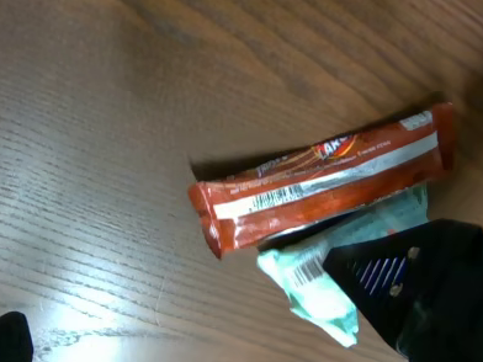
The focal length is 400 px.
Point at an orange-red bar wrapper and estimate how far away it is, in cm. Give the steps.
Location: (351, 170)
Opposite edges: (201, 222), (453, 134)
Size in the image = √((453 - 201)² + (222 - 134)²) = 267 px
Physical size ≈ 17.2 cm
Depth = focal length × physical size / size in the image = 400 × 17.2 / 267 = 25.8 cm
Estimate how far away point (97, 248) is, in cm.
24.8
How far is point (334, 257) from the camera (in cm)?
23.2
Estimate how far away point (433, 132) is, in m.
0.25
